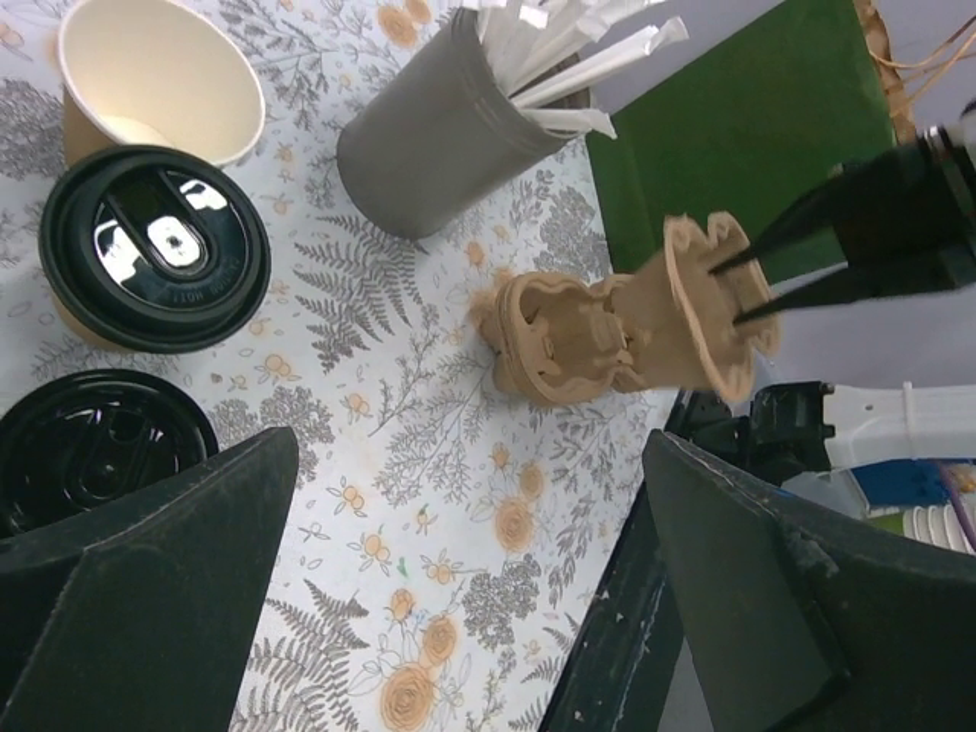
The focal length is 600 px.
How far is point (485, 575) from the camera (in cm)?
44.1
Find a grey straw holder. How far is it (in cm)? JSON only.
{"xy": [443, 138], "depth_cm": 37.0}
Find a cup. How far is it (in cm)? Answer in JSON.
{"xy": [154, 77], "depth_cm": 31.2}
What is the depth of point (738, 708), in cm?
9.8
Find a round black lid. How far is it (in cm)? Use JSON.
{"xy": [96, 435], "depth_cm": 26.1}
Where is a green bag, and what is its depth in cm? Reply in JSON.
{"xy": [754, 122], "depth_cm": 53.2}
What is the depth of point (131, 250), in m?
0.232
